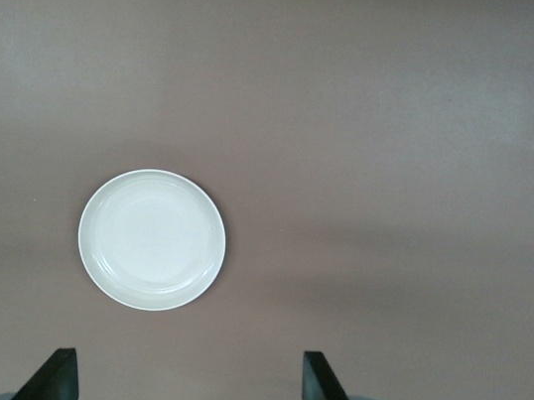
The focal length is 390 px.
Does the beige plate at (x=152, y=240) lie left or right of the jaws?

left

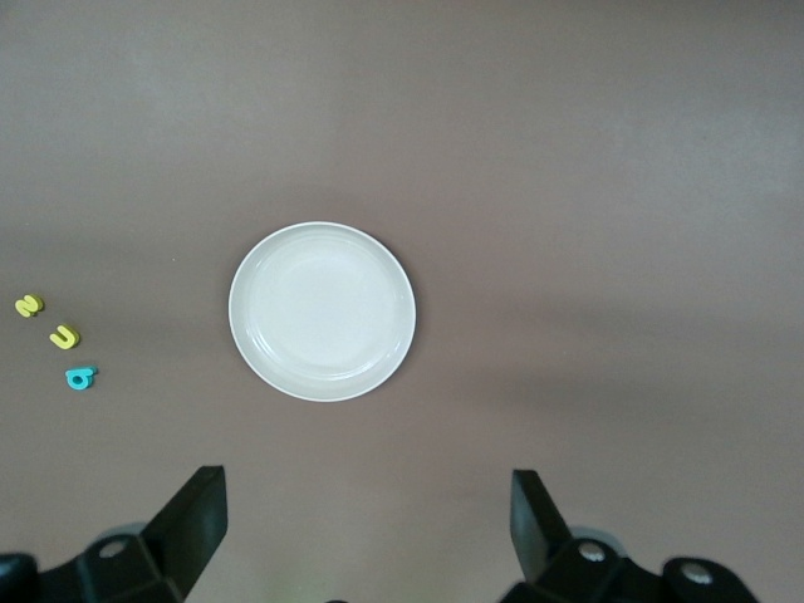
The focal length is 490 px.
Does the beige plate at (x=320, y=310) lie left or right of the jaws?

left

